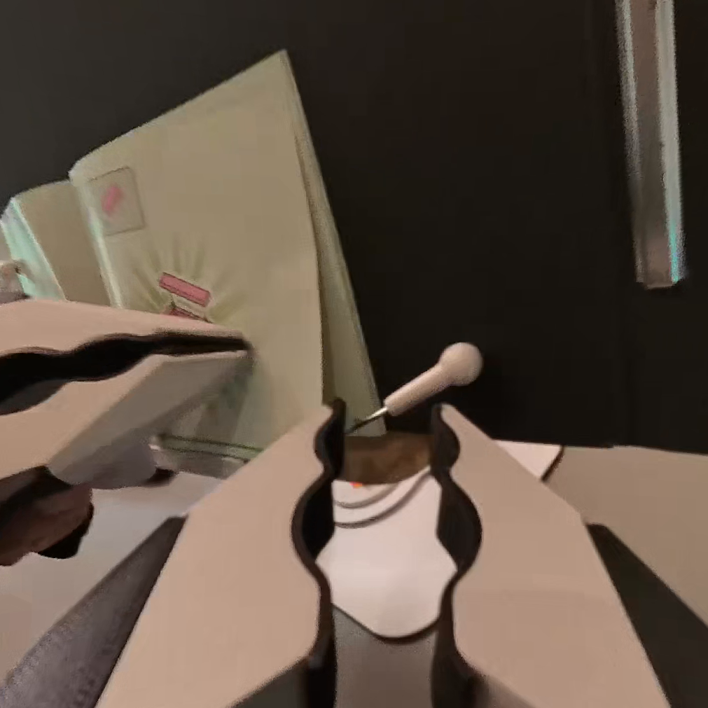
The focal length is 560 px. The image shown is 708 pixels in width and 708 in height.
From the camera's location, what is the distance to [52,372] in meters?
0.182

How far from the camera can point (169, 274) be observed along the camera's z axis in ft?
0.670

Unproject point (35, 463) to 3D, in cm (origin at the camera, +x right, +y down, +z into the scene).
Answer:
(-8.6, 3.2, 15.6)

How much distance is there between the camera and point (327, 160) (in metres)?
0.150

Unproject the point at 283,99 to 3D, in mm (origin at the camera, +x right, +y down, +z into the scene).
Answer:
(-16, -59, 154)

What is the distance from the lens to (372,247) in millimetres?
149

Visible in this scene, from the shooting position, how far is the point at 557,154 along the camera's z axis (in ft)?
0.372

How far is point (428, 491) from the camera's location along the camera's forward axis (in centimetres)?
34.0

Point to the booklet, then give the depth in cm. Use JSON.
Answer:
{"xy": [212, 193], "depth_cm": 18.0}

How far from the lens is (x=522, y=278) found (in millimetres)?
124

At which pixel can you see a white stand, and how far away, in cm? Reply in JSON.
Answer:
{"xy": [386, 578], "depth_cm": 30.0}

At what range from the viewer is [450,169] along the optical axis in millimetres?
129
